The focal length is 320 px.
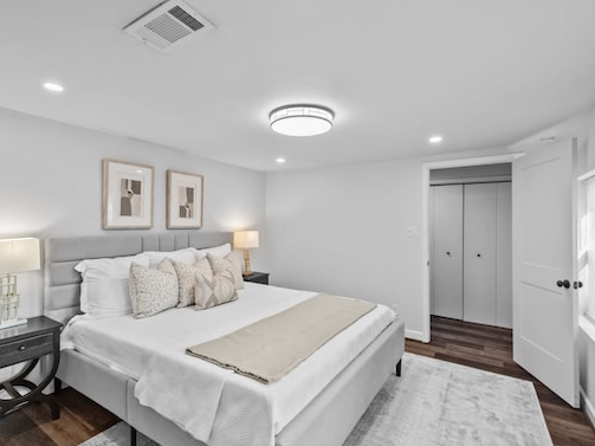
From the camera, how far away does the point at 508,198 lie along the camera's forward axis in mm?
4699

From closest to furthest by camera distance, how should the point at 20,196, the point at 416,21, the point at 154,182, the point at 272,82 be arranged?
1. the point at 416,21
2. the point at 272,82
3. the point at 20,196
4. the point at 154,182

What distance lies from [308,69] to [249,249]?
3358mm

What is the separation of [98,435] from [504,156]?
14.5 ft

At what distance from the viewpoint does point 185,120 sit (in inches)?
103

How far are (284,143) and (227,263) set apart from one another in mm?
1410

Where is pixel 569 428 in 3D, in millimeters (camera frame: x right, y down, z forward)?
(1939, 1481, 2408)

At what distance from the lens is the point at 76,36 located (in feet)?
4.72

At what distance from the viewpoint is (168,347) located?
194cm

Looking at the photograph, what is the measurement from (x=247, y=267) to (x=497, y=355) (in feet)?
10.3

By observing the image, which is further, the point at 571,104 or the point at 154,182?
the point at 154,182

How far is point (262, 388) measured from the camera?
1.53 m

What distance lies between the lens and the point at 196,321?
2.45 meters

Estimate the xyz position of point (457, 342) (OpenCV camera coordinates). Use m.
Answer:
(1.95, 1.48, 4.06)

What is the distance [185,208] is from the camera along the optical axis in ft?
12.3

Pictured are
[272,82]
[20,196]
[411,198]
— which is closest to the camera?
[272,82]

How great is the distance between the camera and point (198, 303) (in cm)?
277

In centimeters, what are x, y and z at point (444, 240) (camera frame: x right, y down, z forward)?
(225, 28, 513)

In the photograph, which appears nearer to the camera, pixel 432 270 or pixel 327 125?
pixel 327 125

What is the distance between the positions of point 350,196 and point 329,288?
1.33m

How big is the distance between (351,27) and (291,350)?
1.74 meters

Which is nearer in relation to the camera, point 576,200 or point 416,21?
point 416,21

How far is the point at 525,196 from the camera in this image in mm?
3297
